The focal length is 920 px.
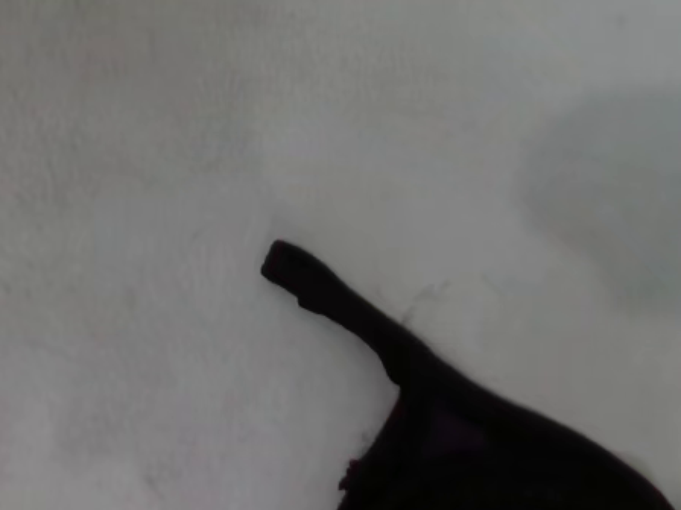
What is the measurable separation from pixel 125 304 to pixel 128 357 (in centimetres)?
1.2

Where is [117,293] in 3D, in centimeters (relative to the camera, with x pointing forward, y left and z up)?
(19.8, 4.8, -0.8)

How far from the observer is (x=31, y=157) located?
20.4 cm

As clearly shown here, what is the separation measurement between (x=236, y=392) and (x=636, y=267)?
8.9 cm

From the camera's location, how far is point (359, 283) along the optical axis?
199mm

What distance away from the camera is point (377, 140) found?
206 millimetres

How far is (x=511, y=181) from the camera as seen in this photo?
8.03 inches

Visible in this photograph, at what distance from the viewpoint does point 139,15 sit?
0.690 ft

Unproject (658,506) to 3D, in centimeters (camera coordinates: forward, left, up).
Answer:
(18.8, -6.4, -5.0)

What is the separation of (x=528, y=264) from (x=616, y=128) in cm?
3.6

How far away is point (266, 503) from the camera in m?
0.191

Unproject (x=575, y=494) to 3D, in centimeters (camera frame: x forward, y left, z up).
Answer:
(18.8, -4.7, -4.8)

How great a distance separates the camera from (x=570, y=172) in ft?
0.671

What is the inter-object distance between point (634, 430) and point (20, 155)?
0.145 metres

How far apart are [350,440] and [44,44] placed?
0.112 metres

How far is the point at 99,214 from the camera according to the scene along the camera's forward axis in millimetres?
202

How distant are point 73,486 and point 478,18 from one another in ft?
0.445

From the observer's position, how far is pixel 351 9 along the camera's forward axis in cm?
21.1
